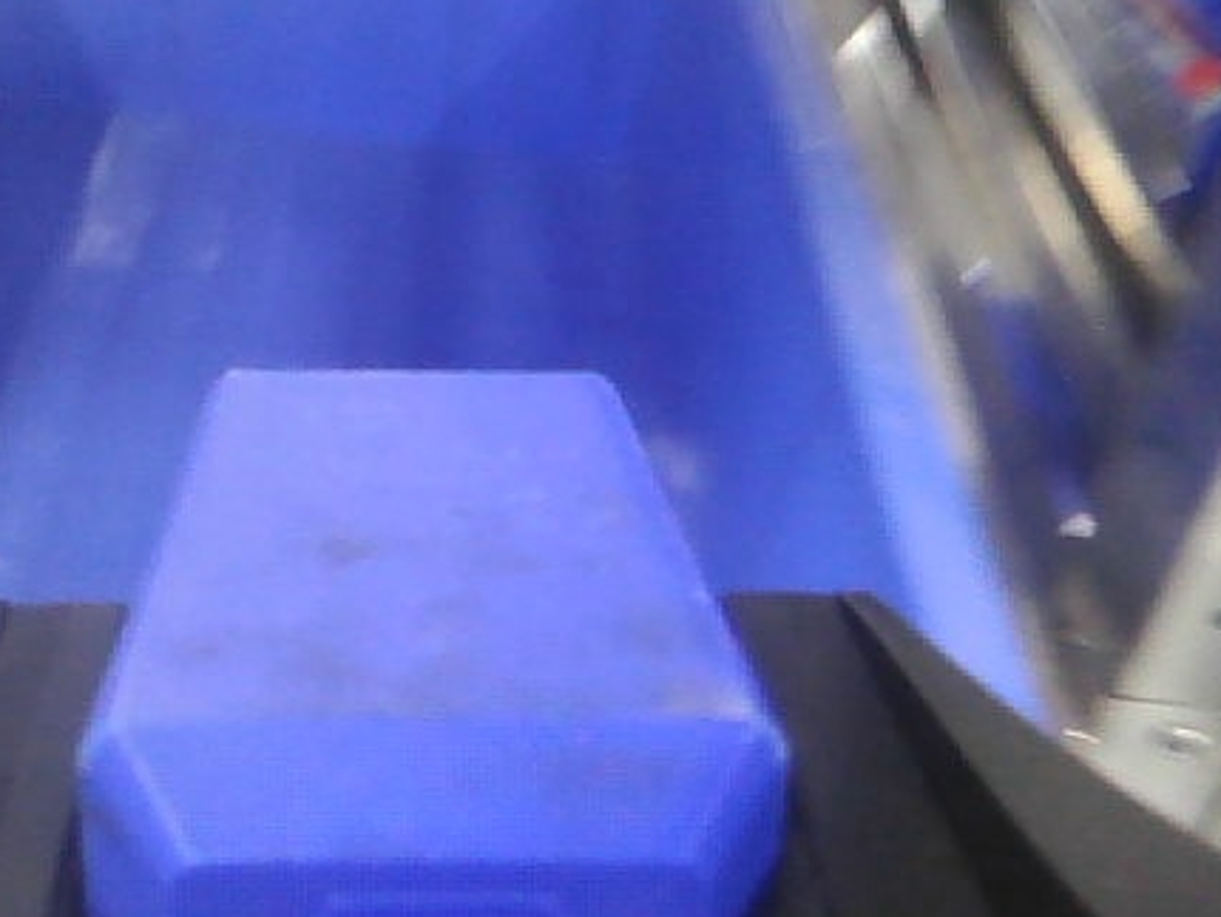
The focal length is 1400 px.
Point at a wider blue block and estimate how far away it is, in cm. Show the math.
Position in the image: (433, 756)
Opposite edges: (100, 705), (759, 705)
Apparent span = 759 - 100 = 659 px
Real span ≈ 3.7 cm
Distance from the camera = focal length × real span / apparent span = 1400 × 3.7 / 659 = 7.9 cm
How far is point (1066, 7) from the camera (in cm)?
85.7
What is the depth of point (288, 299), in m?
0.60
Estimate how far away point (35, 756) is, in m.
0.09
